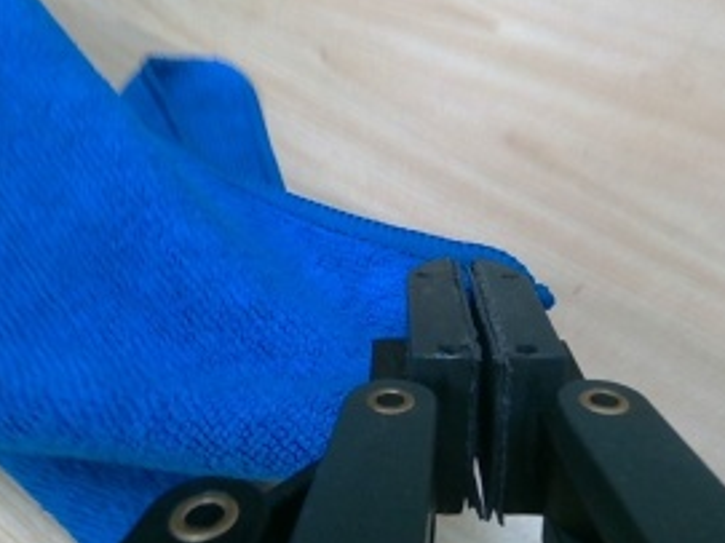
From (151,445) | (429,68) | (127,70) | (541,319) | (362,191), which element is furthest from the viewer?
(127,70)

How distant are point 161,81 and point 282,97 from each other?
53 mm

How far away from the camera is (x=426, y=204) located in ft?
0.660

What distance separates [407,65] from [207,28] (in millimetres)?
97

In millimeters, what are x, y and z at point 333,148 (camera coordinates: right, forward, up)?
(-11, 221, 46)

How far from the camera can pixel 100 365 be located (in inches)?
6.23

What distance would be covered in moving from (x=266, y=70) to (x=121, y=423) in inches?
6.33

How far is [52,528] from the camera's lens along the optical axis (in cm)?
16.4

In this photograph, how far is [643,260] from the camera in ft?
0.584

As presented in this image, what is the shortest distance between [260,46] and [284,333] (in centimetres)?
15.0

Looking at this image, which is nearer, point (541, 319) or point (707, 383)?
point (541, 319)

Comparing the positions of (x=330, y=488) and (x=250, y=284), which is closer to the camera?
(x=330, y=488)

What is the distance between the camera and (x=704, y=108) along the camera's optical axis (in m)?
0.205

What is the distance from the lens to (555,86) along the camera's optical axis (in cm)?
22.1

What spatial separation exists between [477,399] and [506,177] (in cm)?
13.8

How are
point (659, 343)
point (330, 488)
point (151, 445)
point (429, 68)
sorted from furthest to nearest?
point (429, 68) > point (659, 343) > point (151, 445) > point (330, 488)

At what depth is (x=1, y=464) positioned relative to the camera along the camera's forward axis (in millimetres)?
174

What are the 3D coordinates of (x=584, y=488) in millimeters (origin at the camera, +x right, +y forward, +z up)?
(23, 59, -23)

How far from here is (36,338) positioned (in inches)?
6.57

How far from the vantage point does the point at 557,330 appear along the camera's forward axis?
17.1 cm

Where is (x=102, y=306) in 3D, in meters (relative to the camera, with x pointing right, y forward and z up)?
(-0.073, 0.170, -0.010)

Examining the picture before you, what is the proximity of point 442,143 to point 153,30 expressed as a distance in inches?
5.98

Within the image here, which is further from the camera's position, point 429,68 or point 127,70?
point 127,70
